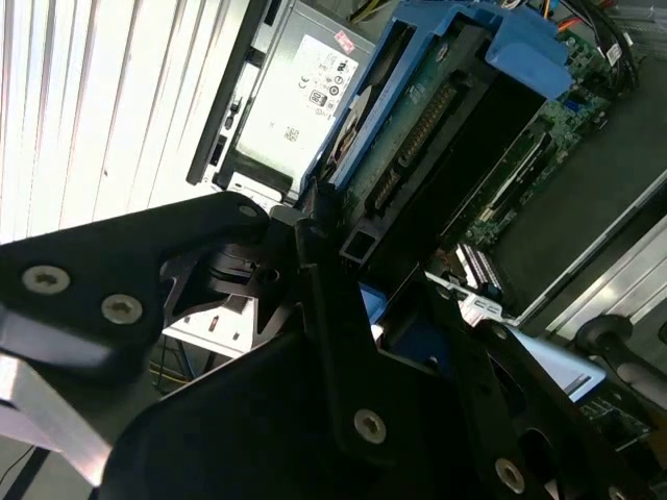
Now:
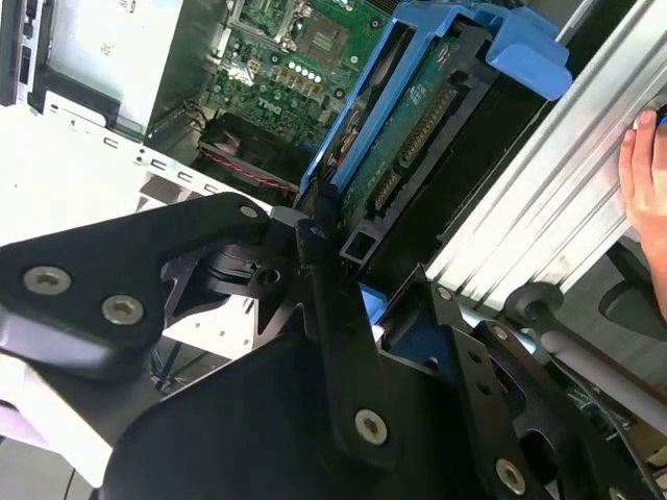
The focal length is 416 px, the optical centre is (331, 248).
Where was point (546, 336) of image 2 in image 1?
[623, 368]
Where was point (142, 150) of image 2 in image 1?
hidden
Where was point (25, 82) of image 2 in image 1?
[214, 164]
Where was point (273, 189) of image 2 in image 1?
hidden
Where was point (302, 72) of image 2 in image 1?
hidden
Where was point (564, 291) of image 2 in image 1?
[634, 322]
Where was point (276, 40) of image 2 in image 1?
hidden
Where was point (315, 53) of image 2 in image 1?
hidden
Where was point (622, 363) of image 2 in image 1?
hidden
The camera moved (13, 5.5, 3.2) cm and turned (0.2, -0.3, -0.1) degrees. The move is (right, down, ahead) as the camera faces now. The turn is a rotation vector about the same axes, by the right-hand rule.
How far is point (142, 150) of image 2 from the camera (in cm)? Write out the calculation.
Same point in image 1: hidden, so can't triangulate
Depth by eye ≈ 31.5 cm
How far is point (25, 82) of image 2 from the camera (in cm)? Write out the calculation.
Same point in image 1: (214, 164)
Lens distortion: small
With the camera's turn undone = (214, 164) rotated by (-0.2, 0.3, 0.1) degrees = (217, 165)
Parallax in x = 217 − 25 = 192 px
Pixels from centre = 217 − 331 = -114 px
Depth = (focal length × move right − pixels from centre × move ahead) / parallax = (416 × 13 − (-114) × 3.2) / 192 = (5408 − (-364.8)) / 192 = 5772.8 / 192 = 30.1 cm
